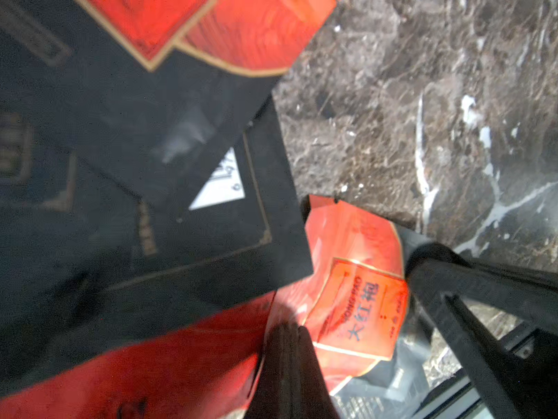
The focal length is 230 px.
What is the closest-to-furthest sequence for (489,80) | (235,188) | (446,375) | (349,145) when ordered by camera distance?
1. (235,188)
2. (349,145)
3. (489,80)
4. (446,375)

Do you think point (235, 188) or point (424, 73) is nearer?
point (235, 188)

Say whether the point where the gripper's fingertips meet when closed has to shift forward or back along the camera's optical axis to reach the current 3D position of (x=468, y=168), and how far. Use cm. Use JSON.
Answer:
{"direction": "forward", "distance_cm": 2.3}

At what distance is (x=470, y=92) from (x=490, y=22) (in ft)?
0.10

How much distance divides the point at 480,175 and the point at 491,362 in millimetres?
87

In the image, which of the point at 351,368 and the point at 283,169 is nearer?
the point at 283,169

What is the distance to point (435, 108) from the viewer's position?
10.1cm

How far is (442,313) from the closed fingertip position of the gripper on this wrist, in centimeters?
6.7

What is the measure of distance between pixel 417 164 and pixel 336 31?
65mm

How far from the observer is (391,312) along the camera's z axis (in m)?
0.10

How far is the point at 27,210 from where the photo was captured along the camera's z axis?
0.179 ft

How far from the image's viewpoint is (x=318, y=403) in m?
0.06

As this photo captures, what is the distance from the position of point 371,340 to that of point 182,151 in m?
0.10

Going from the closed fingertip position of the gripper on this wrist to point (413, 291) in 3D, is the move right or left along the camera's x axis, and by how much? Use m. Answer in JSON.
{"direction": "right", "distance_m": 0.057}

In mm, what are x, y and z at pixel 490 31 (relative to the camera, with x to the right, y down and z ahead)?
(100, -79, 102)

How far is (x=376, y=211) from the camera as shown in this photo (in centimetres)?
10.3

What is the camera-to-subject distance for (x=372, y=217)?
0.10m

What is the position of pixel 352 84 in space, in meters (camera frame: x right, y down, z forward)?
(0.027, -0.043, 0.084)

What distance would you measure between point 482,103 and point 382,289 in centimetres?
10.2

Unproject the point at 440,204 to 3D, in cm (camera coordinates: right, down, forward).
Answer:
(8.6, -0.3, 11.8)

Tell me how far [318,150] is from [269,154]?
0.075 feet

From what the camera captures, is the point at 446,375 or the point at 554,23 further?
the point at 446,375

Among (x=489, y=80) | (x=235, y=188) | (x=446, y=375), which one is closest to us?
(x=235, y=188)

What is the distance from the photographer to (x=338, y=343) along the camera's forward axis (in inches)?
3.86

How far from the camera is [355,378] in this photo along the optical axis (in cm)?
11.0

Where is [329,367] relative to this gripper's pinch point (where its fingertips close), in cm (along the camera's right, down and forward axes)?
(1.5, 1.5, 0.5)

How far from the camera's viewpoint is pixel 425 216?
0.379ft
